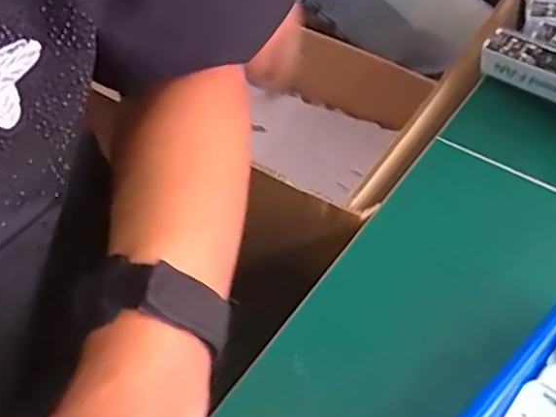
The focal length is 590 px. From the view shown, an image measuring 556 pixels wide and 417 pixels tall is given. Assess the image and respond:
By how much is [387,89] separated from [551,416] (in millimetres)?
570

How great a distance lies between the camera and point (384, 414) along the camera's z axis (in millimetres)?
707

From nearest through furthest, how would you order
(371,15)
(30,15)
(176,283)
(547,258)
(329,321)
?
(30,15)
(176,283)
(547,258)
(329,321)
(371,15)

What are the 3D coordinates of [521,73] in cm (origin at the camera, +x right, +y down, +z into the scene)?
(19.2, -10.7, 45.6)

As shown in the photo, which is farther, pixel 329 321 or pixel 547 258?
pixel 329 321

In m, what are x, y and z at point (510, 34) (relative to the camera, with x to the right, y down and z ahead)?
(0.187, -0.140, 0.465)

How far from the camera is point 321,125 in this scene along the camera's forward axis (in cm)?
88.1

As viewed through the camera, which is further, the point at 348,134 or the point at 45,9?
the point at 348,134

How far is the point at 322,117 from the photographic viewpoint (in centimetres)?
88.7

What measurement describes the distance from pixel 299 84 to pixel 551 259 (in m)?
0.470

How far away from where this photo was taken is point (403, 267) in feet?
2.169

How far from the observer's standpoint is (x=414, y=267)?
2.147ft

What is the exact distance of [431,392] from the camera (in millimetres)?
677

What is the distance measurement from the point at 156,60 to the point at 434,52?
56.7cm

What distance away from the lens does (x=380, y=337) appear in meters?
0.698

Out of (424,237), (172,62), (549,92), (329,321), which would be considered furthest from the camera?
(329,321)

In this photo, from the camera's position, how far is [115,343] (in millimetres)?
234

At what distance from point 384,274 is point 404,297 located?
0.034 meters

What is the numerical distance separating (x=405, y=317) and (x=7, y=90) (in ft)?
1.793

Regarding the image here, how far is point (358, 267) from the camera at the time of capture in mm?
686

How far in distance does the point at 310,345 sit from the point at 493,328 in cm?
22.5

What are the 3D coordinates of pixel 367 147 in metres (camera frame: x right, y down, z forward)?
(0.130, -0.088, 0.854)

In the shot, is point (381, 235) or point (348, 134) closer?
point (381, 235)
